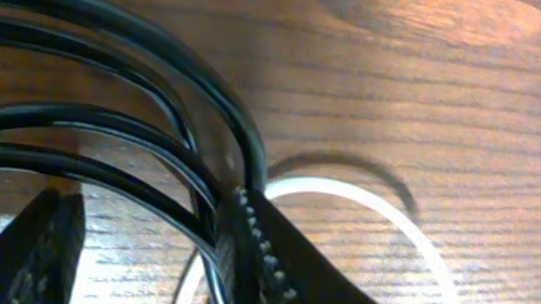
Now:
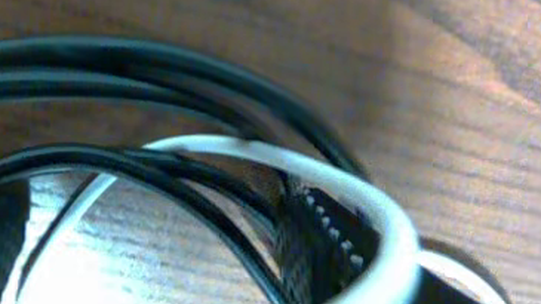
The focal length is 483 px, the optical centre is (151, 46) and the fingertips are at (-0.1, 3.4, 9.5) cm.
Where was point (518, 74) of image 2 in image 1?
[342, 3]
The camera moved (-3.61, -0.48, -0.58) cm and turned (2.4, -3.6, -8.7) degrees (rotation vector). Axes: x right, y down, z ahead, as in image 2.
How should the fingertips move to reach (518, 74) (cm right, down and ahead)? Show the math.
Same point in image 1: (342, 3)
Lens distortion: small
Without the rotation = (342, 3) rotated by (-2.4, 3.6, 8.7) degrees = (381, 55)
Shift in x = 381 − 518 = -137 px
Pixels from centre = 381 − 151 = 230 px
Depth = (focal length × move right − pixels from centre × move ahead) ÷ shift = (483 × (-3.61) − 230 × (-0.58)) ÷ (-137) = (-1743.63 − (-133.4)) ÷ (-137) = -1610.23 ÷ (-137) = 11.8 cm
Right of the camera = (x − centre x) × depth ÷ focal length = (518 − 151) × 11.8 ÷ 483 = 9.0 cm
Down from the camera = (y − centre y) × depth ÷ focal length = (74 − 46) × 11.8 ÷ 483 = 0.7 cm
Offset = (right, down, depth) − fingertips = (9.0, 0.7, 11.8) − (-0.1, 3.4, 9.5) = (9.1, -2.7, 2.3) cm
Between the fingers? no
